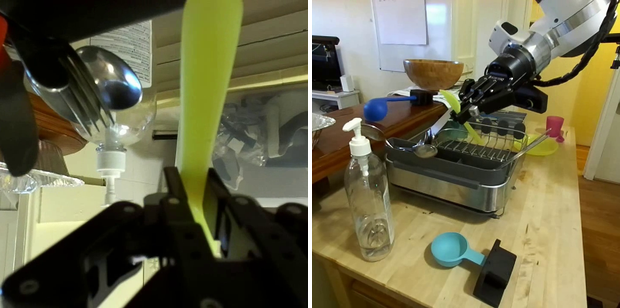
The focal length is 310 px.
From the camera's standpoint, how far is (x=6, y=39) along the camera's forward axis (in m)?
0.180

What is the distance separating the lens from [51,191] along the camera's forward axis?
66.1 cm

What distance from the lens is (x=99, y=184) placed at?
33.33 inches

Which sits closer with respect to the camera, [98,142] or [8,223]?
[98,142]

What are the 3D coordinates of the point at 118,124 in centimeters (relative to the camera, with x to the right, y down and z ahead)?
(-3.5, -3.0, 30.7)

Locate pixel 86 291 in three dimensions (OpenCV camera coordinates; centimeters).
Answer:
(-1.9, 3.8, 8.5)

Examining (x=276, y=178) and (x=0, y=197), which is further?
(x=0, y=197)

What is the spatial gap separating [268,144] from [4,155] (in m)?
0.670

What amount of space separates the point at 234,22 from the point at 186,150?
0.057m

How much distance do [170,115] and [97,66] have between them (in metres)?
0.700

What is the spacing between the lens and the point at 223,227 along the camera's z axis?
0.432ft

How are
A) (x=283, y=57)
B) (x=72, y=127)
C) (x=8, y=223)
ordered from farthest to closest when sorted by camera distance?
1. (x=8, y=223)
2. (x=283, y=57)
3. (x=72, y=127)

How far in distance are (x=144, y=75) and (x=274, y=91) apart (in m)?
0.503

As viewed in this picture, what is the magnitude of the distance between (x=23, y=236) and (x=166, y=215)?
1.922ft

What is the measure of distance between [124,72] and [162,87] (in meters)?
0.623

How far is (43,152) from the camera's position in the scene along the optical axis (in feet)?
1.543

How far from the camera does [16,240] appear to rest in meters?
0.622

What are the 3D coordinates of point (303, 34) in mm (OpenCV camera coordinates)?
(328, -263, 721)

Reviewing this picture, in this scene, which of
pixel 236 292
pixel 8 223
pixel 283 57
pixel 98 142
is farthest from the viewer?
pixel 8 223

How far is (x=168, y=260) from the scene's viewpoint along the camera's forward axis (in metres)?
0.098

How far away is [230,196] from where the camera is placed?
0.446 ft

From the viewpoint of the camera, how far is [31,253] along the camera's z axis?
61.4 cm

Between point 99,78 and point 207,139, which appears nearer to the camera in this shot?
point 207,139
